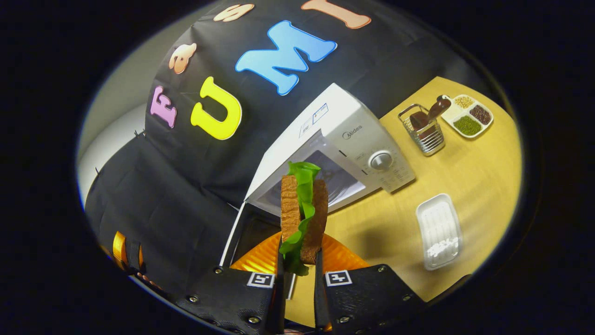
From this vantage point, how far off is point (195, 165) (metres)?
0.742 metres

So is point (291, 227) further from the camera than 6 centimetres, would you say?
yep

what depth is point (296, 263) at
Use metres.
0.096 metres

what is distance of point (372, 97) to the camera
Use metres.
0.438 metres

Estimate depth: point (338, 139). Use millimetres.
215 millimetres

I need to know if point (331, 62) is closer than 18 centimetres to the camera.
nope

